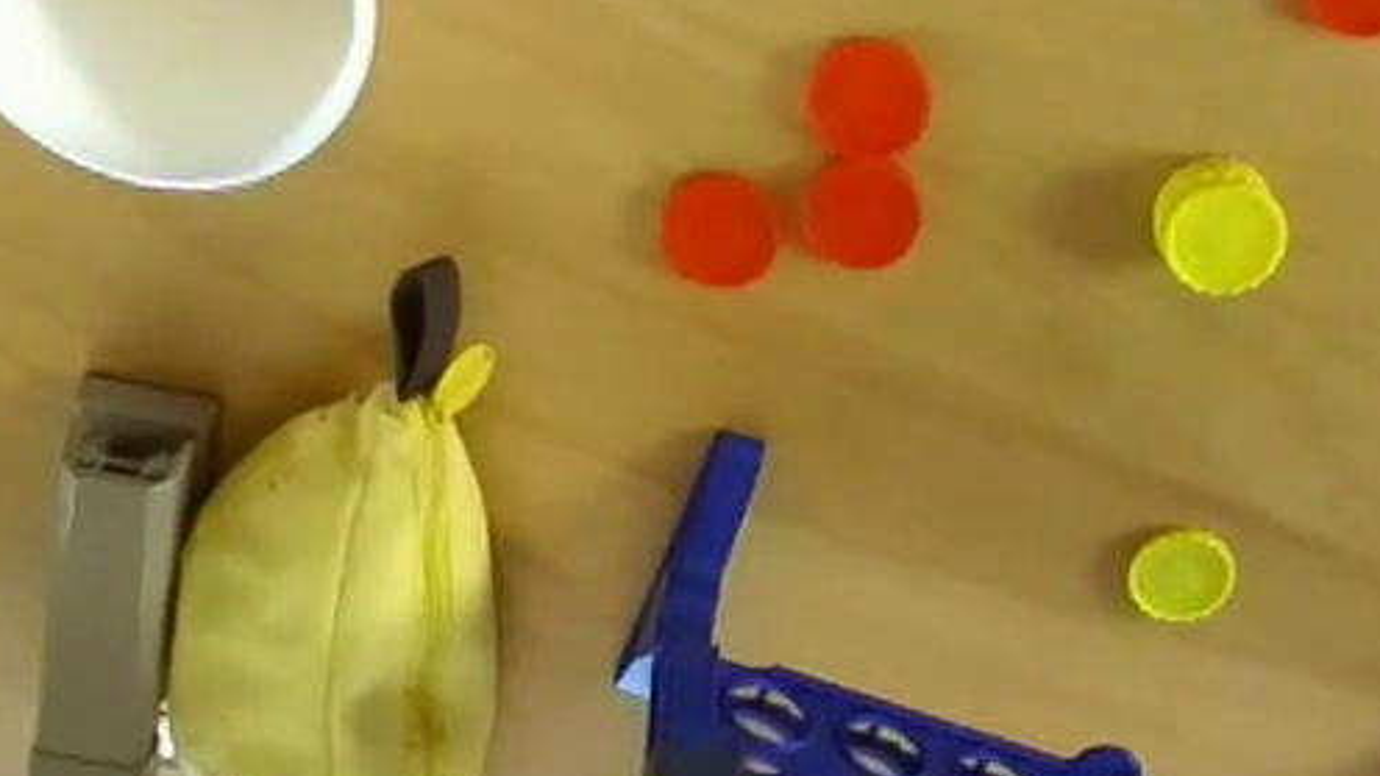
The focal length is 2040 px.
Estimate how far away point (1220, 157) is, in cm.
54.3
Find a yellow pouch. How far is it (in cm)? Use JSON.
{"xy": [335, 643], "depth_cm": 58.3}
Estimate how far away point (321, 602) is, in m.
0.576
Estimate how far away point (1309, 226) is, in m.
0.556
